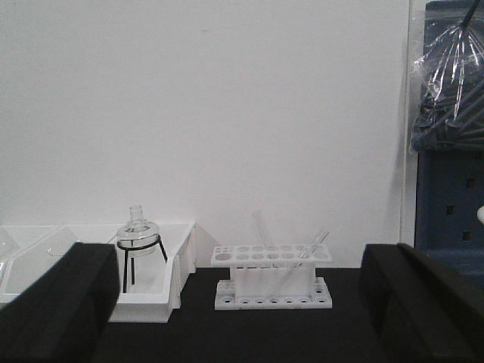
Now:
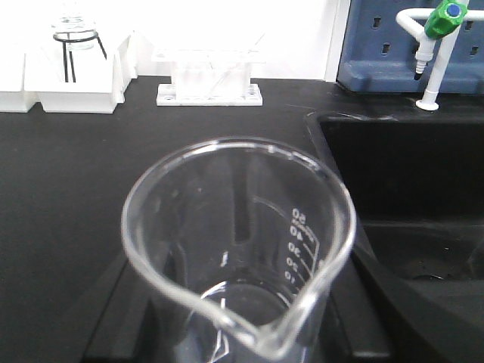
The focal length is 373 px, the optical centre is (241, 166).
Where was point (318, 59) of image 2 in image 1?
hidden
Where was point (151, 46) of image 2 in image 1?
[211, 239]
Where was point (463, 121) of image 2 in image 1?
out of view
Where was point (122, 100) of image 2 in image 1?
[178, 306]
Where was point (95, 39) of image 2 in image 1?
[157, 244]
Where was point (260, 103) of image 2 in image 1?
[329, 305]
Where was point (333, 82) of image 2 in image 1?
hidden
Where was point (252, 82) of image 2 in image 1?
[318, 274]
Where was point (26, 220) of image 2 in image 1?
out of view
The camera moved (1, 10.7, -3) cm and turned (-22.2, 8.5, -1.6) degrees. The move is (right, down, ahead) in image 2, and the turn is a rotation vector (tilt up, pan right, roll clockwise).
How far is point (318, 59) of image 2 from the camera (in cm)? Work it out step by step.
Same point in image 1: hidden, so can't triangulate
Estimated depth ~ 87.7 cm
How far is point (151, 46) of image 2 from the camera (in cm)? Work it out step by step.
Same point in image 1: (211, 239)
Lens distortion: small
Corrected for the turn = (211, 239) rotated by (22.2, -8.5, 1.6) degrees = (153, 91)
Parallax in y = 91 - 46 = 45 px
Pixels from centre = 91 - 166 = -75 px
Depth = (focal length * move down - pixels from centre * move ahead) / parallax = (373 * 10.7 - (-75) * (-3)) / 45 = (3991.1 - 225) / 45 = 3766.1 / 45 = 83.7 cm
